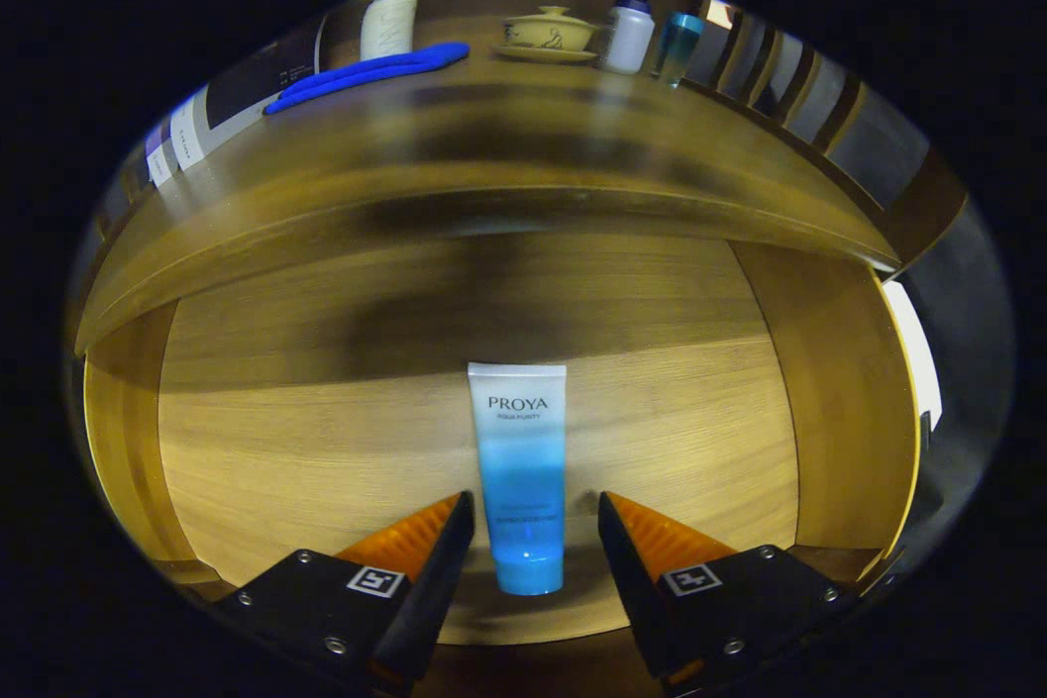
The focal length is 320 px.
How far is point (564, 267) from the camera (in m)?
0.179
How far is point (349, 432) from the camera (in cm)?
13.9
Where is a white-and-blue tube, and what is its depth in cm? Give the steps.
Pixel: (517, 469)
Edge pixels: (480, 479), (565, 479)
Size in the image = 565 - 480 = 85 px
True size ≈ 3.7 cm
Depth = focal length * true size / size in the image = 320 * 3.7 / 85 = 13.9 cm
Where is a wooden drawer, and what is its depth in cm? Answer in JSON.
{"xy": [305, 431], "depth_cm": 13.5}
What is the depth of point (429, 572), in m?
0.079
